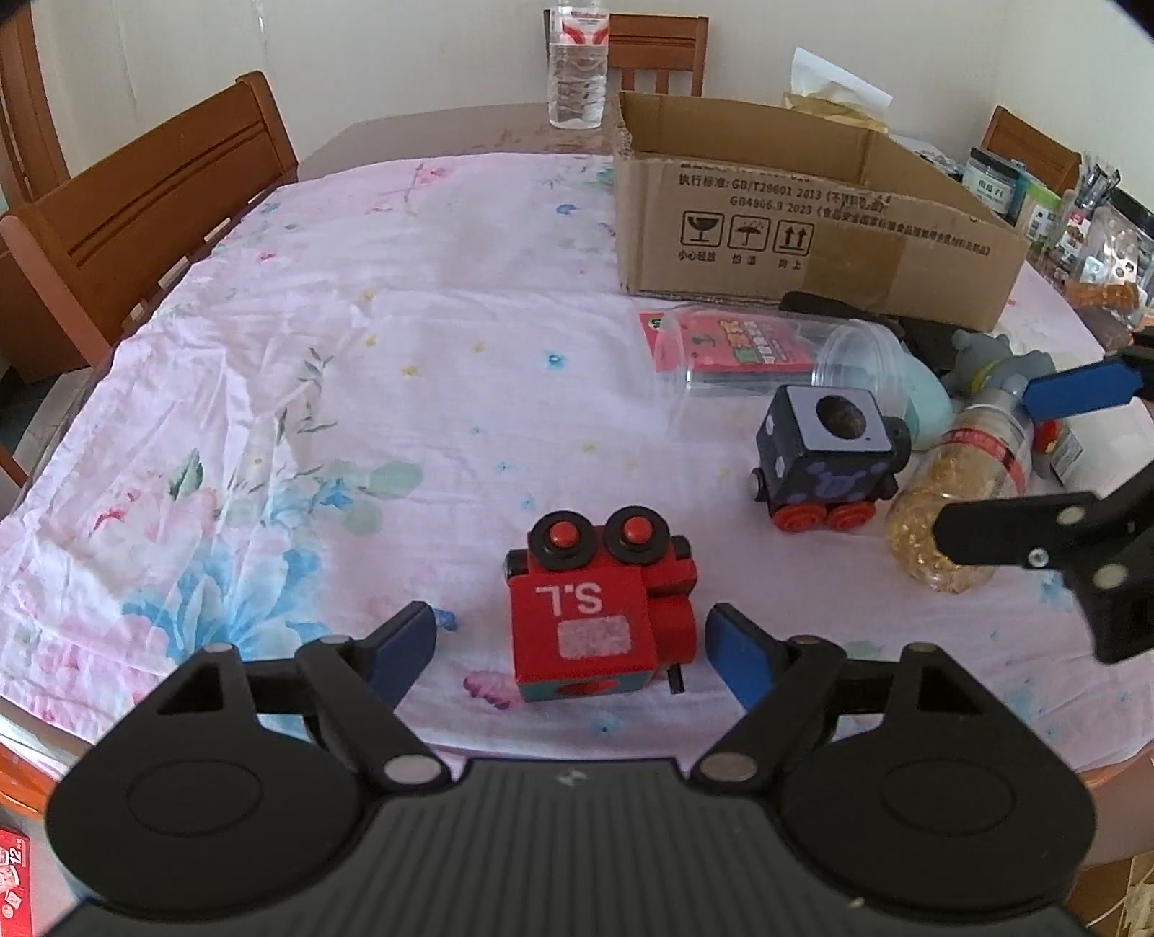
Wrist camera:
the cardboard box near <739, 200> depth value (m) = 0.218
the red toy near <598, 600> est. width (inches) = 1.8
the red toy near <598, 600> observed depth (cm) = 13.2
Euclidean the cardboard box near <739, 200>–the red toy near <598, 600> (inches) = 7.8
